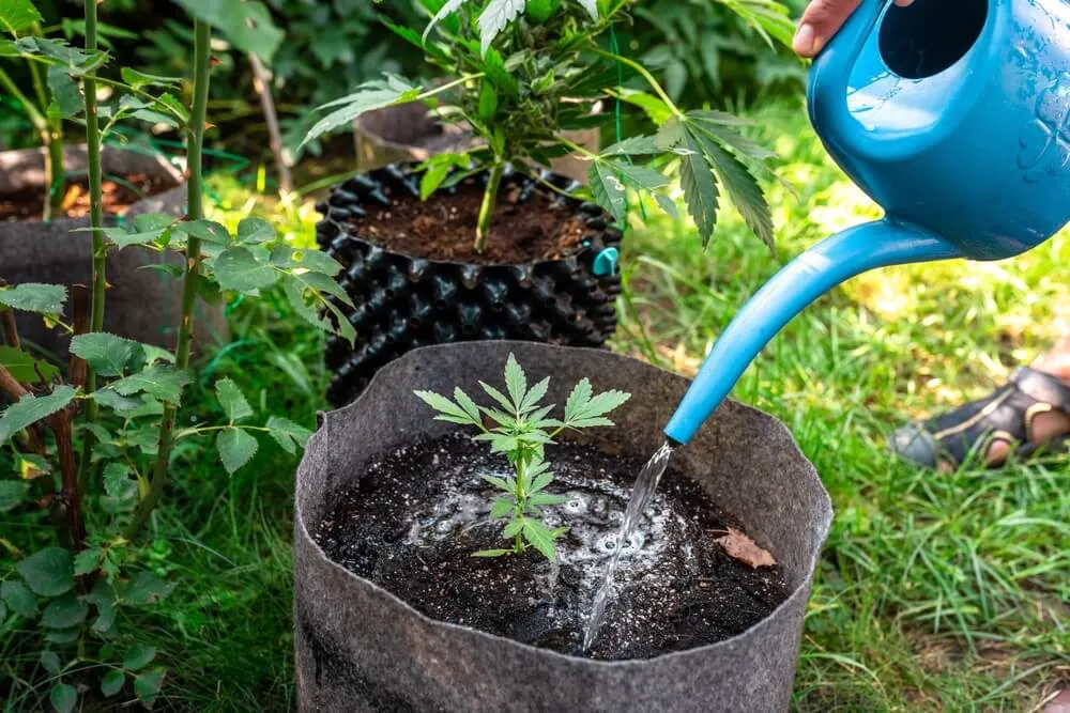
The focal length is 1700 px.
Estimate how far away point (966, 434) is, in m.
1.651
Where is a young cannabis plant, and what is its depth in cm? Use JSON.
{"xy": [525, 448], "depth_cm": 107.8}
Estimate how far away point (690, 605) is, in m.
1.099
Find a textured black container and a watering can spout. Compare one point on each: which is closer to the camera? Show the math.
Textured black container: at (456, 288), depth ≈ 133.0 cm
Watering can spout: at (793, 301), depth ≈ 108.9 cm
Compare the depths: 108.9 < 133.0
Answer: watering can spout
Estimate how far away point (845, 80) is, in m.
1.089
